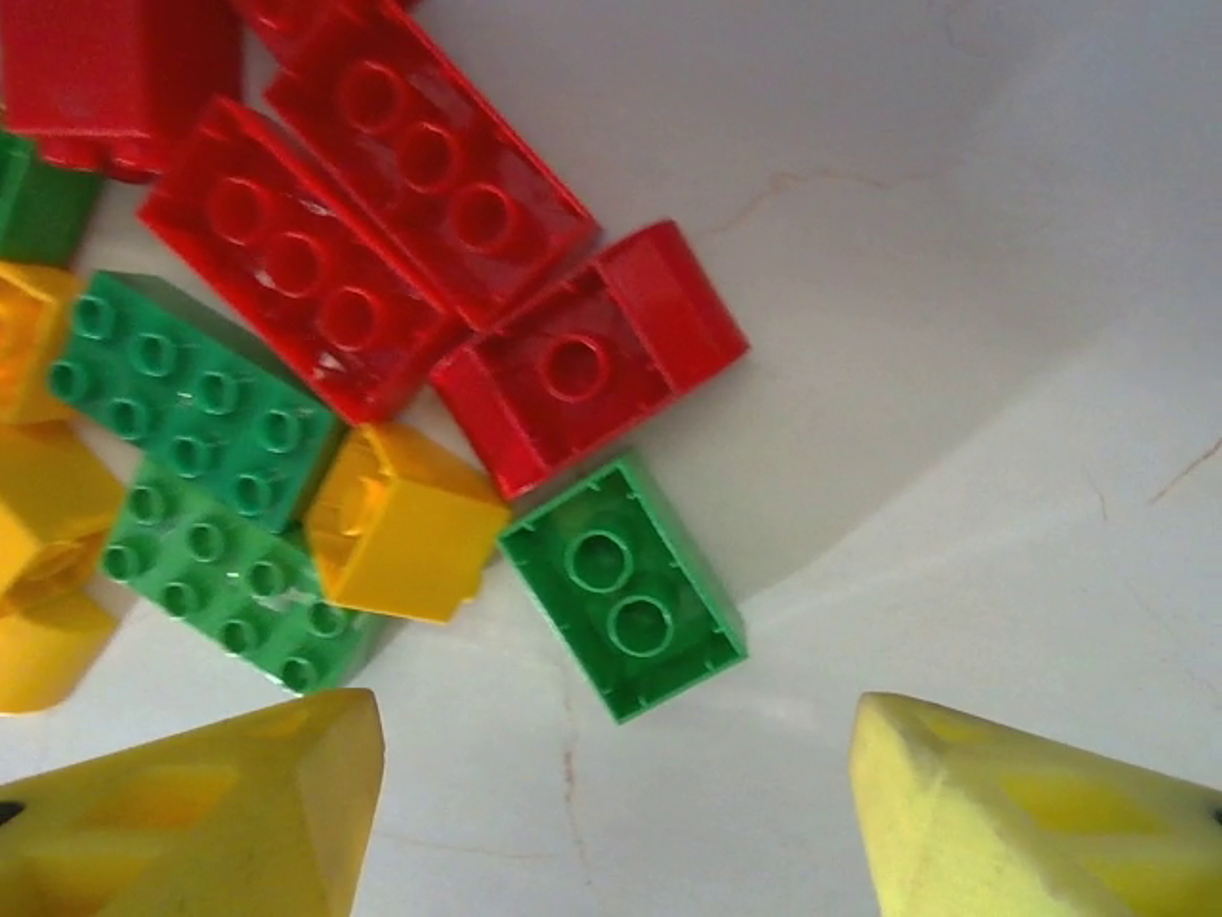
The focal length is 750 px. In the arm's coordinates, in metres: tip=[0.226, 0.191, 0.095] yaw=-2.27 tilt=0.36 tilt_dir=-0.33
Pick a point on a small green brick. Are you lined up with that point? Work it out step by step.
Small green brick: at (226, 577)
Going straight down, the gripper lands at: (656, 581)
Error right in the picture ≈ -0.098 m
Error up in the picture ≈ -0.004 m
Picture right, in the arm's axes = (cos(yaw), sin(yaw)) = (cos(-2.27), sin(-2.27)) = (-0.644, -0.765)
Picture up, in the arm's axes = (-sin(yaw), cos(yaw)) = (0.765, -0.644)
Move = error right · picture right + error up · picture up = -0.098 · (-0.644, -0.765) + (-0.004) · (0.765, -0.644) = (0.060, 0.078) m
Goal = tip + move = (0.226, 0.191) + (0.060, 0.078) = (0.286, 0.269) m
Distance to move = √(0.060² + 0.078²) = 0.098 m
Lined up (within 0.02 m)? 0.098 ≥ 0.02, so no
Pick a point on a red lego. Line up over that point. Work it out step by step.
Red lego: at (625, 335)
Going straight down, the gripper lands at: (656, 581)
Error right in the picture ≈ -0.007 m
Error up in the picture ≈ 0.050 m
Picture right, in the arm's axes = (cos(yaw), sin(yaw)) = (cos(-2.27), sin(-2.27)) = (-0.644, -0.765)
Picture up, in the arm's axes = (-sin(yaw), cos(yaw)) = (0.765, -0.644)
Move = error right · picture right + error up · picture up = -0.007 · (-0.644, -0.765) + 0.050 · (0.765, -0.644) = (0.043, -0.027) m
Goal = tip + move = (0.226, 0.191) + (0.043, -0.027) = (0.269, 0.164) m
Distance to move = √(0.043² + (-0.027)²) = 0.051 m
Lined up before moving (within 0.02 m)? 0.051 ≥ 0.02, so no
